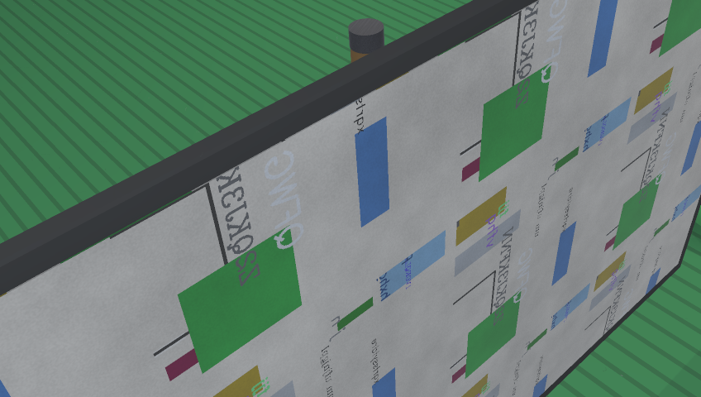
Question: hey which is further back, the surface at (577, 361) or the surface at (327, 2)
Answer: surface at (327, 2)

Question: Estimate the distance that separates the surface at (327, 2) and the surface at (601, 338). Give it in millimetres. No need to be exact.
Answer: 925

Question: nearer the camera? the surface at (691, 125) or the surface at (584, 353)
Answer: surface at (691, 125)

Question: Tell me how far into the scene the surface at (612, 328) sits, measured from the camera. Give it in millimetres. No need to be exact.
Answer: 569

Question: Please compare the surface at (245, 376) and the surface at (601, 338) and say which is nearer to the camera.
Answer: surface at (245, 376)

Question: Measure the surface at (612, 328) to the surface at (584, 353), straight line. Give it in millimetres. No need to be exact.
Answer: 40

